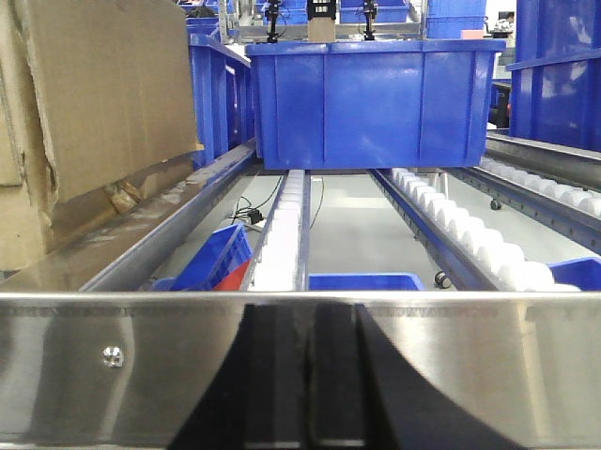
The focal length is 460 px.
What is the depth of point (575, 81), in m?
0.811
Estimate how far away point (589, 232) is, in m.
0.441
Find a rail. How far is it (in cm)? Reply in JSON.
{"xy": [487, 366], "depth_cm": 16.5}
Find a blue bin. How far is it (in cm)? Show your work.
Location: (372, 97)
Endpoints: (256, 107), (488, 102)
Apparent size = sqrt((488 - 256)^2 + (107 - 102)^2) = 232 px
Real size ≈ 33.4 cm
Distance from the camera = focal length * real size / apparent size = 460 * 33.4 / 232 = 66.2 cm
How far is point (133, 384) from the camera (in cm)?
14.8
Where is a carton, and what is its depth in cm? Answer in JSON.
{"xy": [94, 122], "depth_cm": 30.7}
